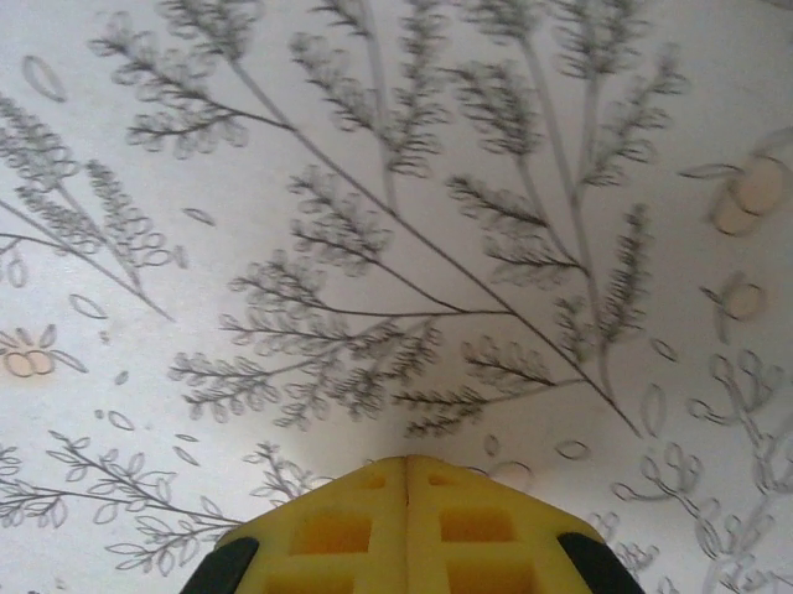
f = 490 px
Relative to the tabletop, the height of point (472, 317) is 0 millimetres.
